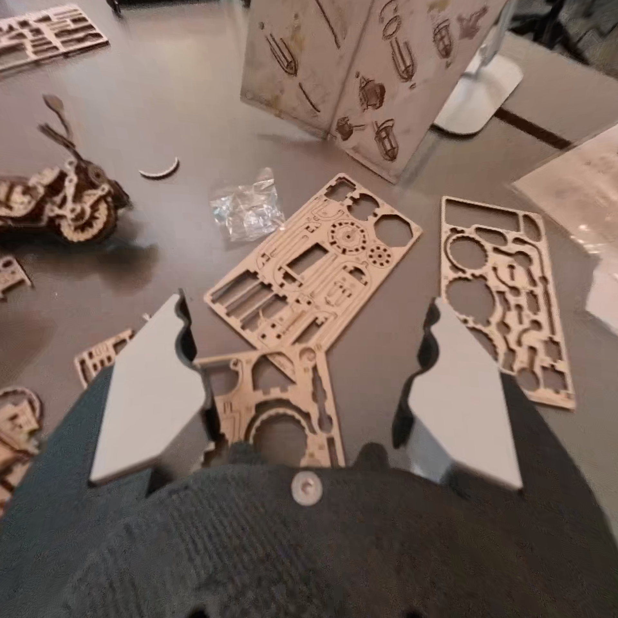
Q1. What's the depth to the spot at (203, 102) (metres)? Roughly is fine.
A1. Seen from the camera, the spot at (203, 102) lies at a depth of 0.27 metres.

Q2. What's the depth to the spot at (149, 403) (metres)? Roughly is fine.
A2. Seen from the camera, the spot at (149, 403) lies at a depth of 0.07 metres.

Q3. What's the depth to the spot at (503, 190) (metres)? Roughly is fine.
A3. Seen from the camera, the spot at (503, 190) lies at a depth of 0.25 metres.

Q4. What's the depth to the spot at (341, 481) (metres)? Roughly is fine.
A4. Seen from the camera, the spot at (341, 481) lies at a depth of 0.05 metres.

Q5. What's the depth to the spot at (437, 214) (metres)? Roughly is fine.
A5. Seen from the camera, the spot at (437, 214) lies at a depth of 0.23 metres.

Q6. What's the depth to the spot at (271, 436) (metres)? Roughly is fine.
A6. Seen from the camera, the spot at (271, 436) lies at a depth of 0.16 metres.

